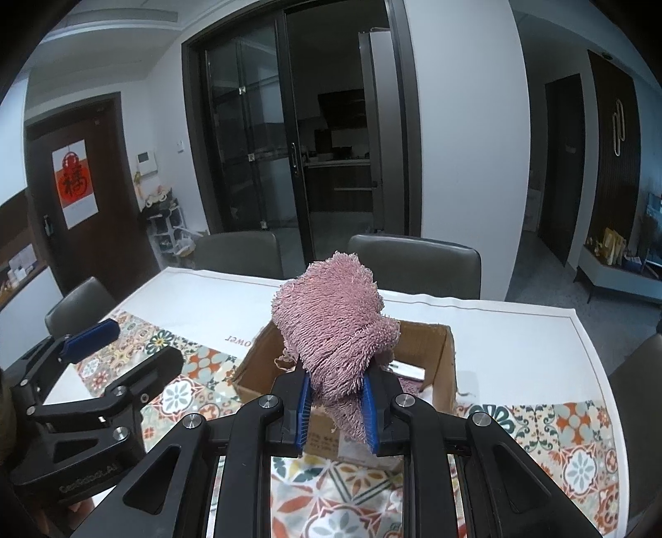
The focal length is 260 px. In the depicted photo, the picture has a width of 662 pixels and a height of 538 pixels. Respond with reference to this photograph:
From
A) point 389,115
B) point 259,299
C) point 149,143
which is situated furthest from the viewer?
point 149,143

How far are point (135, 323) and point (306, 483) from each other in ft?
2.230

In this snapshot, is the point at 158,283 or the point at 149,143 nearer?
the point at 158,283

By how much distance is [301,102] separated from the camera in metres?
2.868

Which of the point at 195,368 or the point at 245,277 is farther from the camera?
the point at 245,277

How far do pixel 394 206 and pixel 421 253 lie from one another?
95.1 cm

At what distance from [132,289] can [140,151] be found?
1.185 meters

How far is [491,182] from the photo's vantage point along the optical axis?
1032mm

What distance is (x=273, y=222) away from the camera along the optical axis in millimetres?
1760

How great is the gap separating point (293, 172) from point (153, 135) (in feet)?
4.675

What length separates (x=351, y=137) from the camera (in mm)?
3098

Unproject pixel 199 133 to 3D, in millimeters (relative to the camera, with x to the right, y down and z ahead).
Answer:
(-989, -1112, 1435)

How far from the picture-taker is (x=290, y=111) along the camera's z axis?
1.241m

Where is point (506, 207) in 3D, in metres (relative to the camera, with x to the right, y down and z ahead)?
(0.894, -0.402, 1.065)

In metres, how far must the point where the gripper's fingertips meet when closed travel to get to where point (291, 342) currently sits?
0.031

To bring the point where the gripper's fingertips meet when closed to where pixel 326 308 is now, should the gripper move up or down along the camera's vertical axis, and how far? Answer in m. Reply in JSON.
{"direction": "up", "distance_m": 0.026}

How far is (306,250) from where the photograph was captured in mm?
1769

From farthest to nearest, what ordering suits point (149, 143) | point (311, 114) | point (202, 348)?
1. point (311, 114)
2. point (149, 143)
3. point (202, 348)

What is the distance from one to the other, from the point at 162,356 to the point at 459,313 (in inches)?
21.91

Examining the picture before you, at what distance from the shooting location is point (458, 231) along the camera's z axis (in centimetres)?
124.1

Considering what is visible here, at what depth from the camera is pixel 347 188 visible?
3.222 metres

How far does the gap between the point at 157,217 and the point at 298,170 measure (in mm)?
1214

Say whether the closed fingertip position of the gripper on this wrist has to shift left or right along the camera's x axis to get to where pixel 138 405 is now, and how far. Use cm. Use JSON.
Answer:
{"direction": "left", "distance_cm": 8.8}

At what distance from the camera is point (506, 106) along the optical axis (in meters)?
0.783

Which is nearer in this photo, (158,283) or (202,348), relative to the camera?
(202,348)

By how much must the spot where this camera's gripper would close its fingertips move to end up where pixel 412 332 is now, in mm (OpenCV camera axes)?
(96, 22, 178)

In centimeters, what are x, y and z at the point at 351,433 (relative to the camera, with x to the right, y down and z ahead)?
(0.8, 7.3, 11.0)
